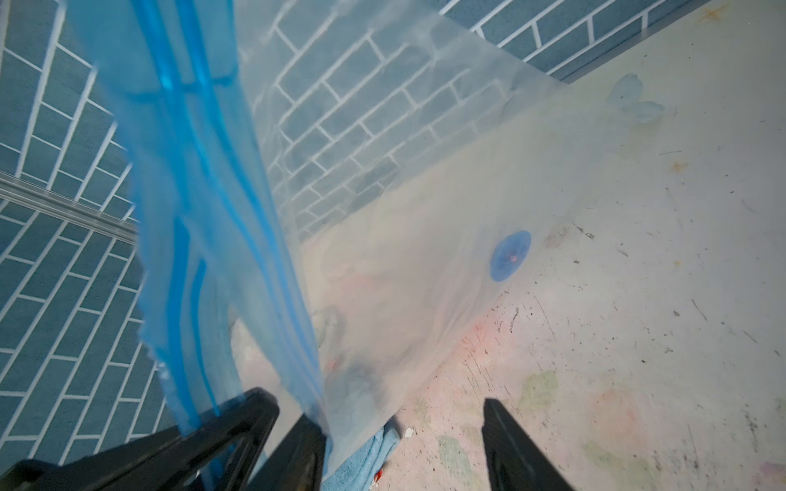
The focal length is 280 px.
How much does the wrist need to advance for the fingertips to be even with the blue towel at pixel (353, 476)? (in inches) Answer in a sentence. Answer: Counting only the direction the gripper points, the blue towel at pixel (353, 476) is ahead of the jaw tips by 5.3 inches.
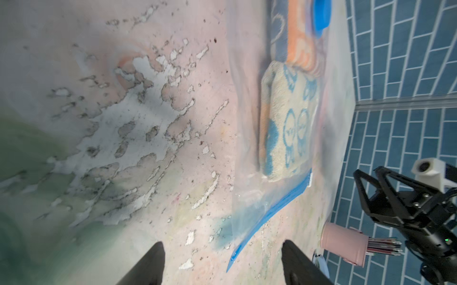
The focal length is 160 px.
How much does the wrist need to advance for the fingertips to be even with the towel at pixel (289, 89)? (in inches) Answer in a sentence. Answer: Counting only the direction the gripper points, the towel at pixel (289, 89) is ahead of the jaw tips by 5.2 inches.
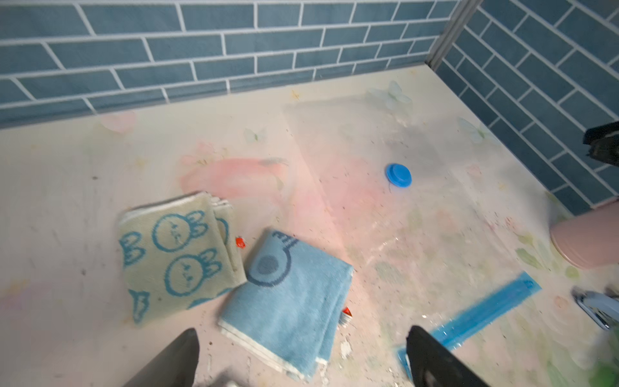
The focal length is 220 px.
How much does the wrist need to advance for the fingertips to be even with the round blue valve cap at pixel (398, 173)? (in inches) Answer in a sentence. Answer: Counting only the direction the gripper points, the round blue valve cap at pixel (398, 173) is ahead of the jaw tips by 13.4 inches.
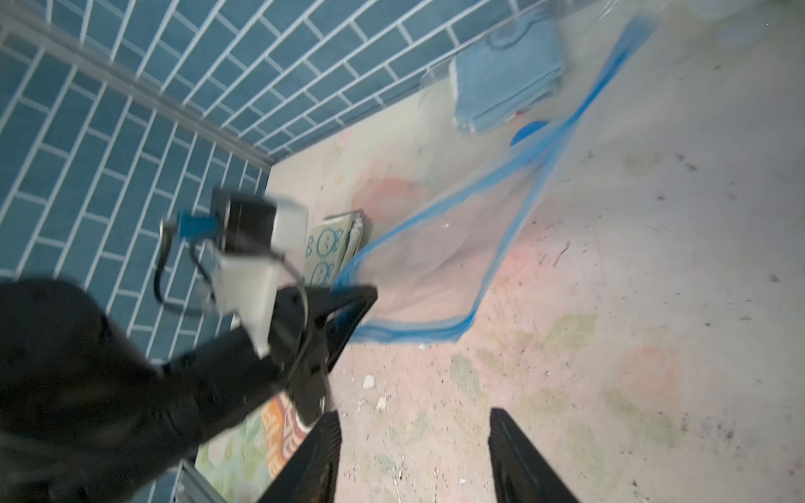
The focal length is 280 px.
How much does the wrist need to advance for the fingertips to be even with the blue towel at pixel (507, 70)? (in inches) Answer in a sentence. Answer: Counting only the direction the gripper points, the blue towel at pixel (507, 70) is ahead of the jaw tips by 14.6 inches.
